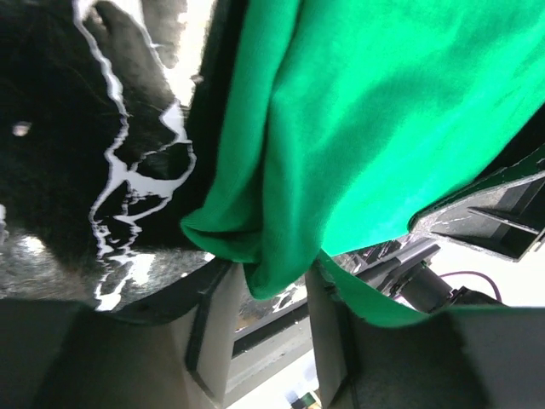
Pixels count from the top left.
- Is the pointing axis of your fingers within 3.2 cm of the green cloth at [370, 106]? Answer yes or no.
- no
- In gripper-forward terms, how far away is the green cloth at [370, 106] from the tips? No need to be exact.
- 0.02 m
